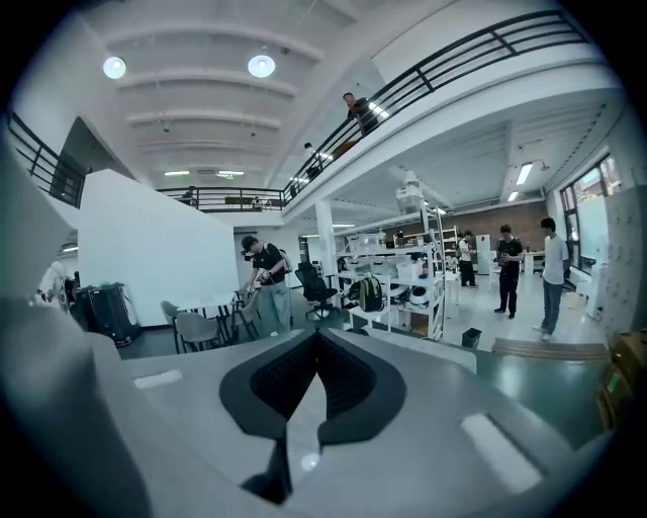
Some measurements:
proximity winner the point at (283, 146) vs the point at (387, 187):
The point at (387, 187)
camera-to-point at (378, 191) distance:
3.5 m
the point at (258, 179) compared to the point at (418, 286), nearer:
The point at (418, 286)
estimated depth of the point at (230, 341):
1.7 m
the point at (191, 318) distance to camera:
1.2 m
